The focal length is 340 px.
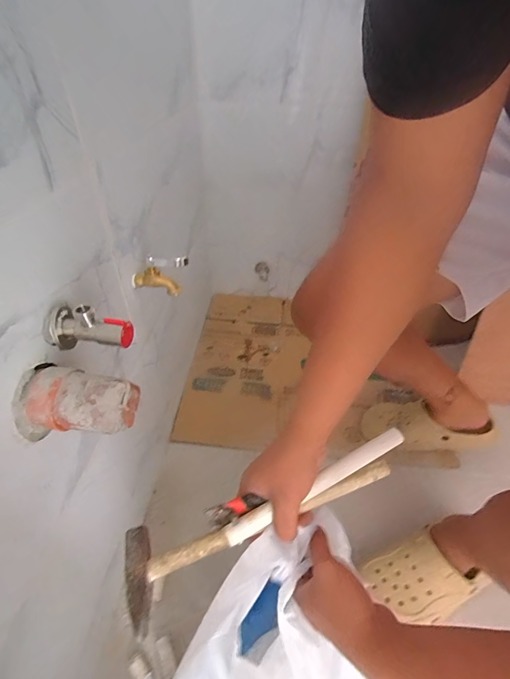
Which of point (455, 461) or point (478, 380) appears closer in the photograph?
point (455, 461)

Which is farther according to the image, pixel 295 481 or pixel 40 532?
pixel 40 532

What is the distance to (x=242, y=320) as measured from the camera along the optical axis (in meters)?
1.118

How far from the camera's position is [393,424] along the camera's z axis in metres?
0.787

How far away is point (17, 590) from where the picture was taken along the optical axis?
1.580 ft

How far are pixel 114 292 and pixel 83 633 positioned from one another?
51.0 cm

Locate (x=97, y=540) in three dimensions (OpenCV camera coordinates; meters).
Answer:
(-0.268, 0.343, 0.572)

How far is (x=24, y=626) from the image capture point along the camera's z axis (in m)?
0.467

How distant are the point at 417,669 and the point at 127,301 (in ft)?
1.683

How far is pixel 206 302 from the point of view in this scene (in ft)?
3.834

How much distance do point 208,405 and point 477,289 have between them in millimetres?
632

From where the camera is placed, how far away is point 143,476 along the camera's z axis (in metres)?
0.667

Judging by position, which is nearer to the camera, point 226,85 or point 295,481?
point 295,481

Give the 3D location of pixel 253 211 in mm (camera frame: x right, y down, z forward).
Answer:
(-4, -393, 1028)

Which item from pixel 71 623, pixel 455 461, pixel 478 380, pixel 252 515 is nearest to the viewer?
pixel 252 515

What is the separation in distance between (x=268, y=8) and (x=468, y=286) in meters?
0.729

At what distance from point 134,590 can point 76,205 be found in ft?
1.336

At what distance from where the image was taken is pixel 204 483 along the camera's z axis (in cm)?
72.1

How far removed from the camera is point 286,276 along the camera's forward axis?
1.156m

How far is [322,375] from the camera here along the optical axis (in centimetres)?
33.8

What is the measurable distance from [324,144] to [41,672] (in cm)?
113.1

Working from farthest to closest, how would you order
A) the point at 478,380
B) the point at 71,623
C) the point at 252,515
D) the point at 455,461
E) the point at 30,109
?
the point at 478,380 → the point at 455,461 → the point at 71,623 → the point at 252,515 → the point at 30,109

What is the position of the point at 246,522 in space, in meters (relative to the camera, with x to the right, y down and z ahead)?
(-0.009, 0.196, 0.358)
